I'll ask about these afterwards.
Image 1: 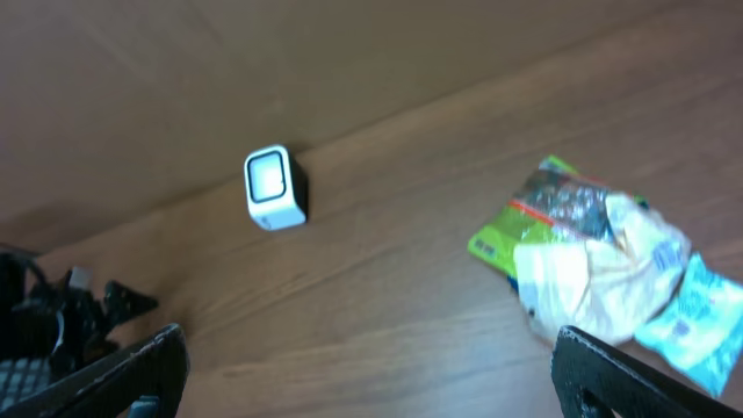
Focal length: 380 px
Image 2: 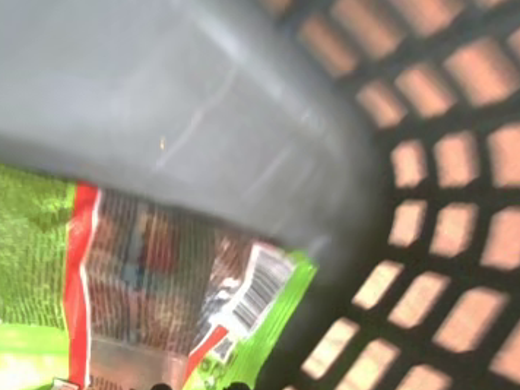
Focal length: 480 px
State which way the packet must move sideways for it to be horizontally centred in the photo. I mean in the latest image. right
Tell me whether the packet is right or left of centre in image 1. right
